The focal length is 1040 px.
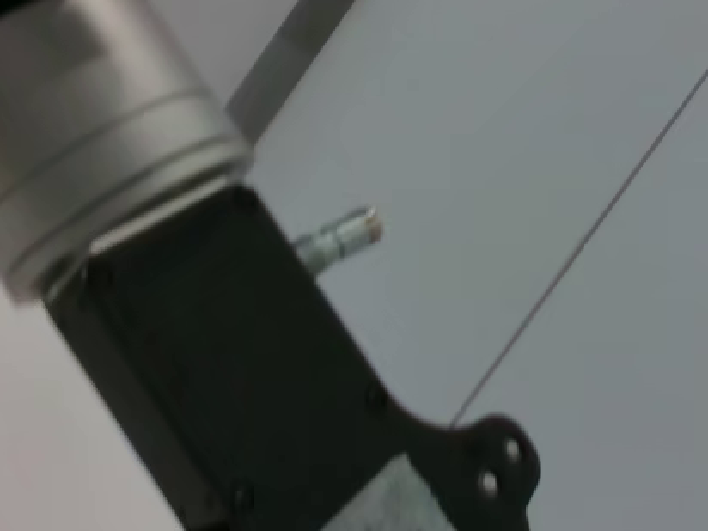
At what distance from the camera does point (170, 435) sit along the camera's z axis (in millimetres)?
184

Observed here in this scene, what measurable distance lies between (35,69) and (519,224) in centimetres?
52.3

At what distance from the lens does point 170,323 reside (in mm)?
187

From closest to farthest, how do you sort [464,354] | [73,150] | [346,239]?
[73,150], [346,239], [464,354]

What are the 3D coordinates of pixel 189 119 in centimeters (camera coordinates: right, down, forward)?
(-3.0, -2.6, 18.7)

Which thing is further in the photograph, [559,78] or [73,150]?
[559,78]

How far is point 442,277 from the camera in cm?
71.0

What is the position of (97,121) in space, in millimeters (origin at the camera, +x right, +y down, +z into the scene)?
(-44, -25, 181)

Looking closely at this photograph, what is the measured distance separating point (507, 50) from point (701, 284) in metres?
0.249

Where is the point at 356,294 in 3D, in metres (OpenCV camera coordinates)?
(0.002, 0.021, 0.762)

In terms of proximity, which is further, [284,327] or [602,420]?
[602,420]

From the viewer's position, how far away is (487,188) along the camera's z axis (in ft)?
2.327

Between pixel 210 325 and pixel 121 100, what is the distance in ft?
0.141

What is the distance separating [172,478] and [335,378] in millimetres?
34

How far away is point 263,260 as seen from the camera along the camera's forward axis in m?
0.195

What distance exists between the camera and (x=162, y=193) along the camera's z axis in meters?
0.182

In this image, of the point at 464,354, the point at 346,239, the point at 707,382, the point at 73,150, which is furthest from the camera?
the point at 464,354

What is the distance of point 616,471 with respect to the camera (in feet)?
1.869

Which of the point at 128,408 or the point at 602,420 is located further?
the point at 602,420

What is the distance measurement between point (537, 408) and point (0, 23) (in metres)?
0.488

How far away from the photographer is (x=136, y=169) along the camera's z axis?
0.180m

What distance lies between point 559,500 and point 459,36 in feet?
1.188

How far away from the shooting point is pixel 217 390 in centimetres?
18.7
